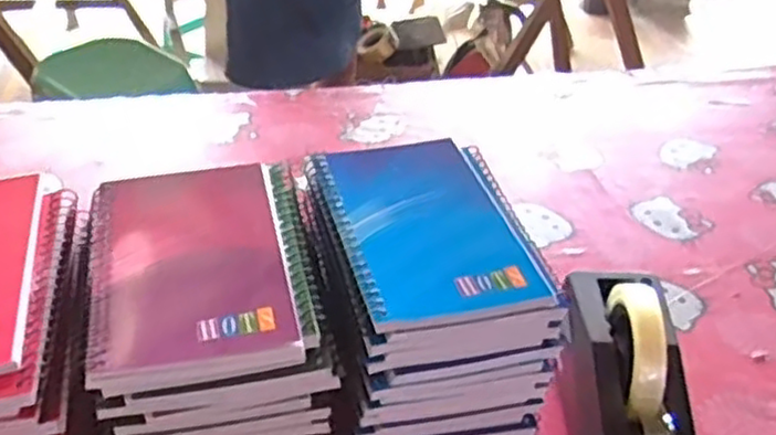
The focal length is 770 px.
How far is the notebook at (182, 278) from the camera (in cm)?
34.5
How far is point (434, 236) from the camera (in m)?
0.369
